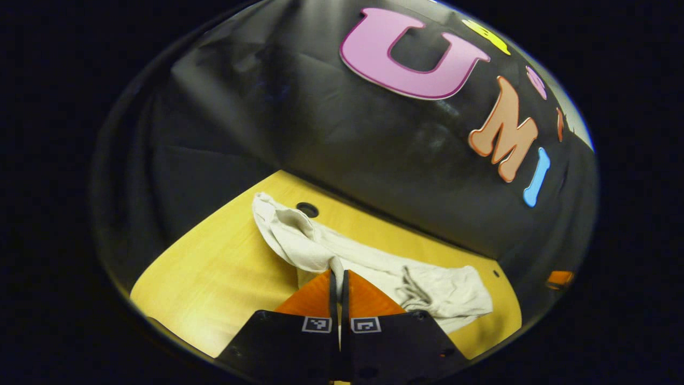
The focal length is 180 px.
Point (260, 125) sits 36 centimetres from the camera.
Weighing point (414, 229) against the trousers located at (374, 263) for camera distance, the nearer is the trousers located at (374, 263).
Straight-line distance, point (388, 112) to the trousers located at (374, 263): 34 centimetres.
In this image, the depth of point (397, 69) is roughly 26 centimetres.
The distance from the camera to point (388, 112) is 32 centimetres.
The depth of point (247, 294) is 16 centimetres.
